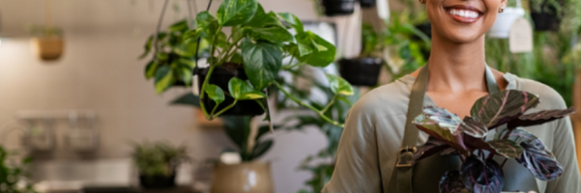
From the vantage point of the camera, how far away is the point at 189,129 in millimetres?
7218

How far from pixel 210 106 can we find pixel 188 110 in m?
5.61

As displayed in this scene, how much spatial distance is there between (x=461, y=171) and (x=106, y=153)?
6527 millimetres

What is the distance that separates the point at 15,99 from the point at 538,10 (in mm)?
5497

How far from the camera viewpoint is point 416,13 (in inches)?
188

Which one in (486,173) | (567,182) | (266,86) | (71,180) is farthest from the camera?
(71,180)

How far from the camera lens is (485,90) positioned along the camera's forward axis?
1.24m

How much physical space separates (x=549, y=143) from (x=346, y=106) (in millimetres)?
2238

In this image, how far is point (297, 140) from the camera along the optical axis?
426cm

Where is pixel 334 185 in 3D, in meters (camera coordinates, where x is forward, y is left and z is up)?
(1.24, -0.07, -0.14)

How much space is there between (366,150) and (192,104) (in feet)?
6.65

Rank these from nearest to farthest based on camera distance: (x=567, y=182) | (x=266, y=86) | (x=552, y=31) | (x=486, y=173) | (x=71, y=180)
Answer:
(x=486, y=173) < (x=567, y=182) < (x=266, y=86) < (x=552, y=31) < (x=71, y=180)

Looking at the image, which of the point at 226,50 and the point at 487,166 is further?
the point at 226,50

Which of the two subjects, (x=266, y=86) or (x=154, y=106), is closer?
(x=266, y=86)

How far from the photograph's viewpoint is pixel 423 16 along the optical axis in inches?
155

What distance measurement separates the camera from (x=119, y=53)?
23.6 ft

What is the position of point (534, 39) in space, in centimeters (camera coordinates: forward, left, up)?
(358, -114, 27)

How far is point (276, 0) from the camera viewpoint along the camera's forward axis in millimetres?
4159

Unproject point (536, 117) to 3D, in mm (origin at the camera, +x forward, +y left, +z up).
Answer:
(999, -319, -27)

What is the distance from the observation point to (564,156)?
120cm

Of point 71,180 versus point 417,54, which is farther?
point 71,180

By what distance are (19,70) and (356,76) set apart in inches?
203

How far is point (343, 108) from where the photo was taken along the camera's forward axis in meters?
3.36
